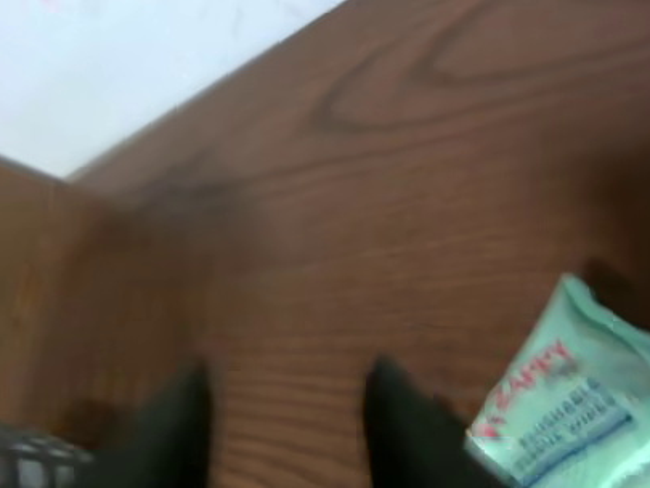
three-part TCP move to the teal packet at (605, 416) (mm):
103 to the right, 62 down and 47 forward
